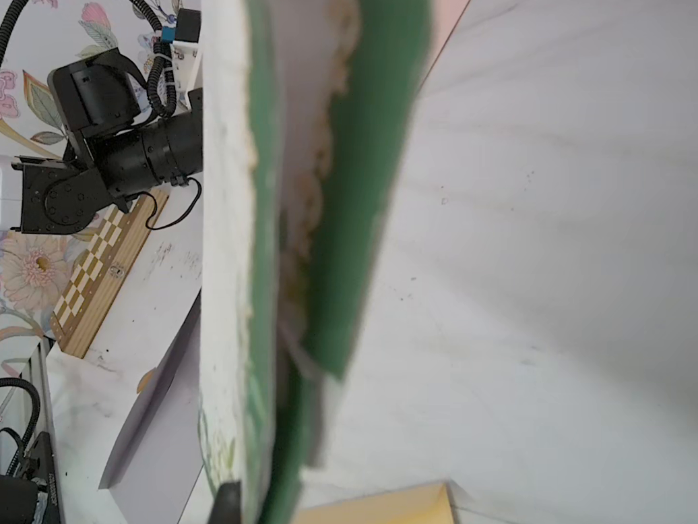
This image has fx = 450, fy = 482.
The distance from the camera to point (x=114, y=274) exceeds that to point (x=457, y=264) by 0.27 m.
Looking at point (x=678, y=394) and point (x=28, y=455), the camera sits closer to point (x=678, y=394).
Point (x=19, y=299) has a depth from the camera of 0.65 m.
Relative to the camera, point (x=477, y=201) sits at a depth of 0.30 m.
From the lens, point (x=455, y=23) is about 0.38 m away.
